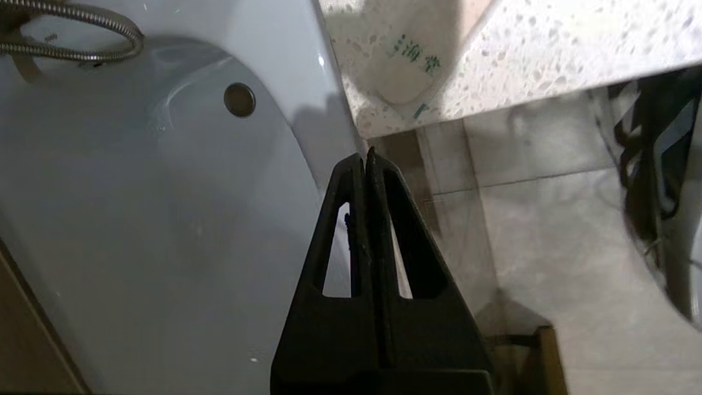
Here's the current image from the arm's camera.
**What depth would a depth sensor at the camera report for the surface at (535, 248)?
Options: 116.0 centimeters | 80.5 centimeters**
116.0 centimeters

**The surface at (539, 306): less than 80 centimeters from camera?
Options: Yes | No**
No

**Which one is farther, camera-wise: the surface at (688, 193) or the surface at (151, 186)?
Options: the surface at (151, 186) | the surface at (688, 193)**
the surface at (151, 186)

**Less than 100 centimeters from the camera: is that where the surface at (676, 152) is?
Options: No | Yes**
Yes

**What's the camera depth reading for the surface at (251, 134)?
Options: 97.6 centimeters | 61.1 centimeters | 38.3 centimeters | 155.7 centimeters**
97.6 centimeters

